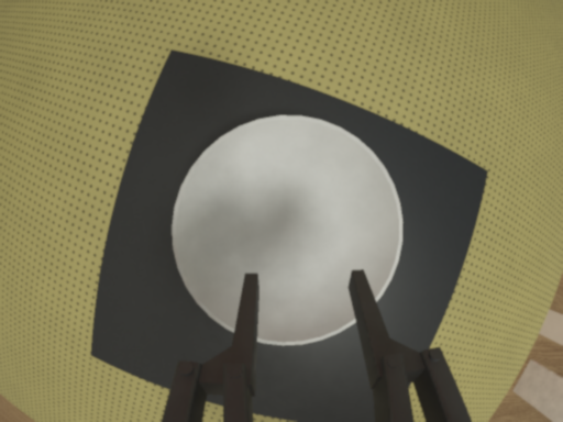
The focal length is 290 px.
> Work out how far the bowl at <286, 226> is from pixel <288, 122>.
0.084 metres
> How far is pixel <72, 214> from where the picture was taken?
0.225 metres
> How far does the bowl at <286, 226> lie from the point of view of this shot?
0.235 metres
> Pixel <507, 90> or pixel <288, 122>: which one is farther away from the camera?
Pixel <507, 90>
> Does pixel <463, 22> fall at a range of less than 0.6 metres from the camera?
Yes
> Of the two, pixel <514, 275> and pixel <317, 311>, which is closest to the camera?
Pixel <317, 311>
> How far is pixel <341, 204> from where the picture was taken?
0.237 metres
